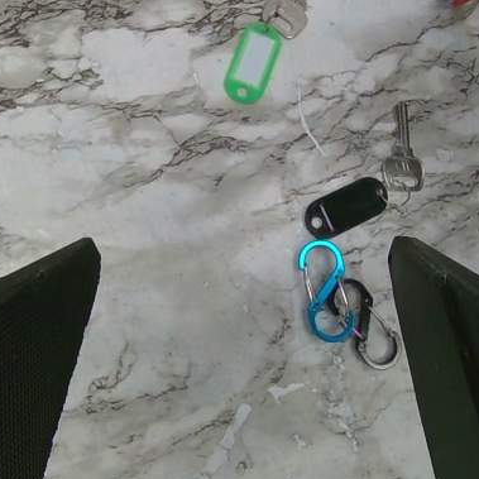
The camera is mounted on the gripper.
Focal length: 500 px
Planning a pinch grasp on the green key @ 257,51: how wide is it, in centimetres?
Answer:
Something like 2.3 cm.
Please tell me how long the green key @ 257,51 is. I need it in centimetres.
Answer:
4.7 cm end to end.
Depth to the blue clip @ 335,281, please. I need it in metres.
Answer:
0.249 m.
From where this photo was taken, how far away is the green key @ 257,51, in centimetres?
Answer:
27.4 cm.
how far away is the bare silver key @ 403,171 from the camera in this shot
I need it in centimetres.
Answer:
27.7 cm.
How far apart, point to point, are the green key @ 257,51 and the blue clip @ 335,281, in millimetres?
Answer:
I get 131 mm.
